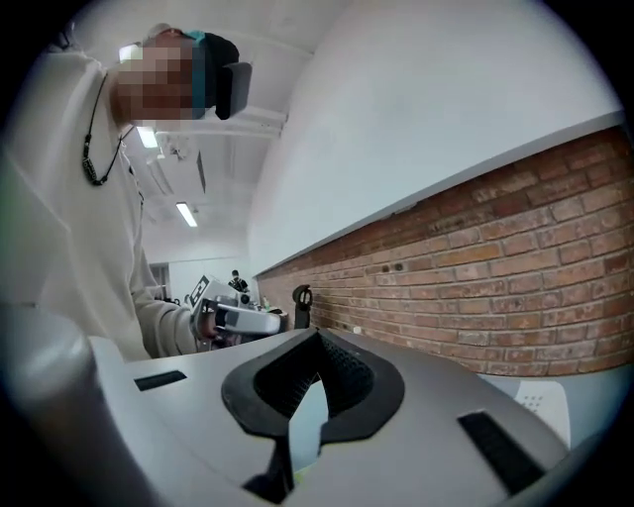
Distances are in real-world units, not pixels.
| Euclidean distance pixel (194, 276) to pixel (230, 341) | 4.26m |
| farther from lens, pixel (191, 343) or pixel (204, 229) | pixel (204, 229) |
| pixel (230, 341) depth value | 0.20m |
